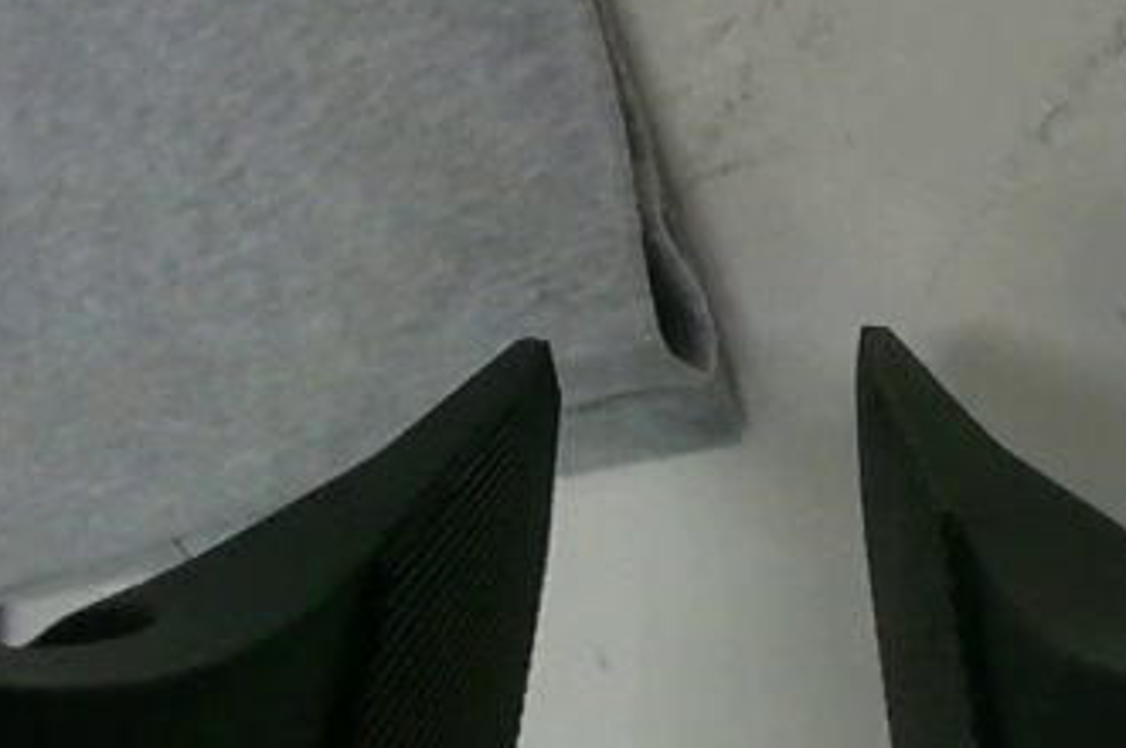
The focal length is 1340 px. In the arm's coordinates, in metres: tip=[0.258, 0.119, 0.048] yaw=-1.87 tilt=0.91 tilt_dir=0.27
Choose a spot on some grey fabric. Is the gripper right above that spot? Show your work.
Grey fabric: pixel (185, 107)
Going straight down, the gripper lands at: (846, 306)
Error right in the image ≈ -0.137 m
Error up in the image ≈ 0.021 m
Image right, in the arm's axes = (cos(yaw), sin(yaw)) = (cos(-1.87), sin(-1.87)) = (-0.295, -0.956)
Image up, in the arm's axes = (-sin(yaw), cos(yaw)) = (0.956, -0.295)
Move = error right · image right + error up · image up = -0.137 · (-0.295, -0.956) + 0.021 · (0.956, -0.295) = (0.060, 0.125) m
Goal = tip + move = (0.258, 0.119) + (0.060, 0.125) = (0.318, 0.244) m
Length of the move = √(0.060² + 0.125²) = 0.139 m
Lined up (within 0.02 m)? 0.139 ≥ 0.02, so no
